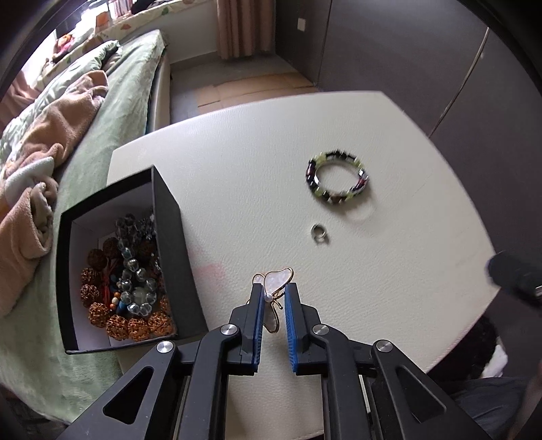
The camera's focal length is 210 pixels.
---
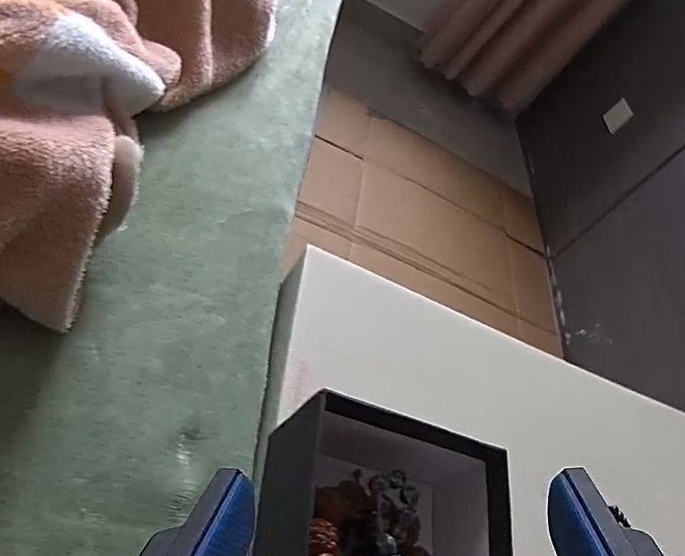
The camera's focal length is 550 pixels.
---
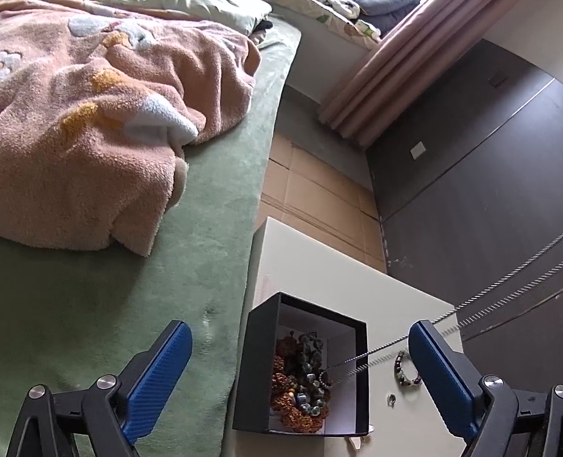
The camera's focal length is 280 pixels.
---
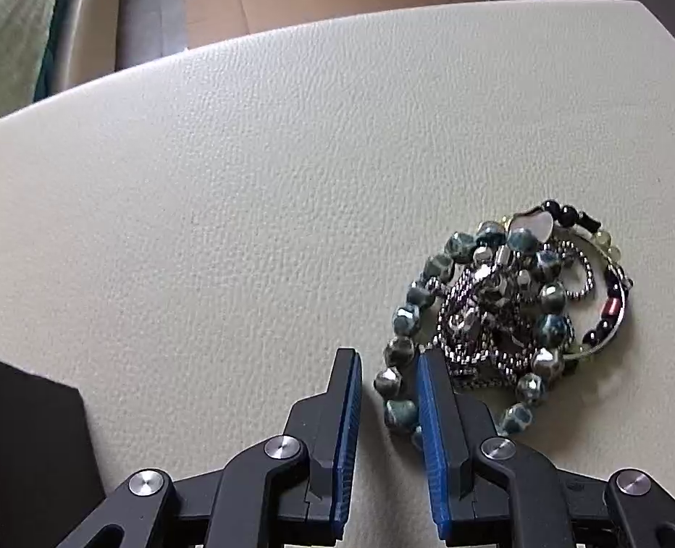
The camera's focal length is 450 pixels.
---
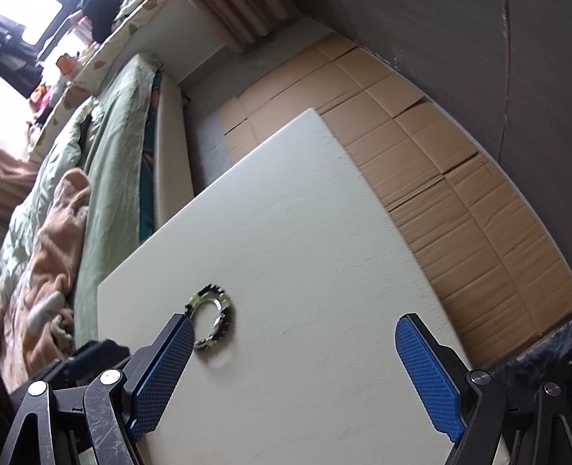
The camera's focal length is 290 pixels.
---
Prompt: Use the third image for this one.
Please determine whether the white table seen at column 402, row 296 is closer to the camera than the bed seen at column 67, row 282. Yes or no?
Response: no

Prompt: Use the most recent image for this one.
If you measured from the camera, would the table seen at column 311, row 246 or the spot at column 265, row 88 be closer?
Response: the table seen at column 311, row 246

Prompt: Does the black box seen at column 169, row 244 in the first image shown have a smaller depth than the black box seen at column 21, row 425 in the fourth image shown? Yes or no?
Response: no

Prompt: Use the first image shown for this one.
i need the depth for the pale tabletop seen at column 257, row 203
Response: 0.179 m

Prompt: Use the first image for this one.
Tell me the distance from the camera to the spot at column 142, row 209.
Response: 0.148 m

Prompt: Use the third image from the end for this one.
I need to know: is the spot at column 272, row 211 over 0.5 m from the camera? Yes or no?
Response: yes

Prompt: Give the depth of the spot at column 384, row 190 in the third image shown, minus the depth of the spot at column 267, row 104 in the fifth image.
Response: 0.394 m

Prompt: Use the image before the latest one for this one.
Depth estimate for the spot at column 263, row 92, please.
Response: 0.164 m

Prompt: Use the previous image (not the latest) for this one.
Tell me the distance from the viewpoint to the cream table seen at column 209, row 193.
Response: 0.147 m

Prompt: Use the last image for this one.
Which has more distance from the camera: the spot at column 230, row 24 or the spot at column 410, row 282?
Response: the spot at column 230, row 24

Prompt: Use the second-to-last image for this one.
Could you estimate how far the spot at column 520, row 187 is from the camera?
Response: 0.151 m

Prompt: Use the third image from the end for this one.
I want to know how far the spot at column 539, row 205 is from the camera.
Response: 0.632 m

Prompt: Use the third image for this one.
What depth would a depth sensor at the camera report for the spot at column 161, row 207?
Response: 0.223 m

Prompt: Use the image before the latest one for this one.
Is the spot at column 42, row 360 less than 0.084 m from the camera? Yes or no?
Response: no

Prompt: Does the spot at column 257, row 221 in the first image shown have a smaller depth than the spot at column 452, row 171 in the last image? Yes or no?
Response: yes

